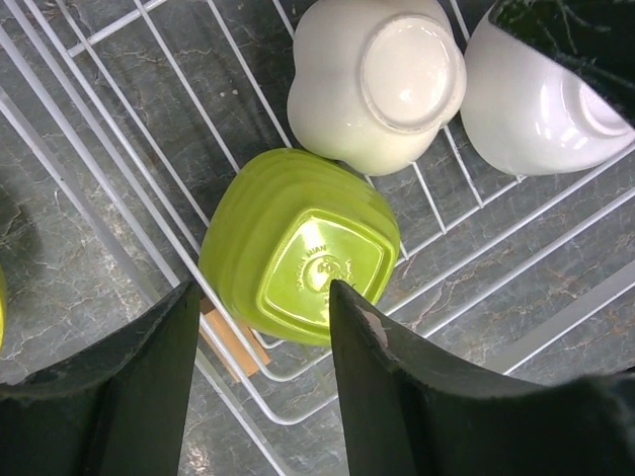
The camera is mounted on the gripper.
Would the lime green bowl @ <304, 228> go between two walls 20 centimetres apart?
yes
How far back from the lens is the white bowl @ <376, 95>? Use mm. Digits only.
197
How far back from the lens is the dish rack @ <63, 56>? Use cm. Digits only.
22.5
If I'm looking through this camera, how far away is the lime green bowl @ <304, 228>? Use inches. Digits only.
7.7
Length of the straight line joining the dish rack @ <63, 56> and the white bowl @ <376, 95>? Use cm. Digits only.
16.0
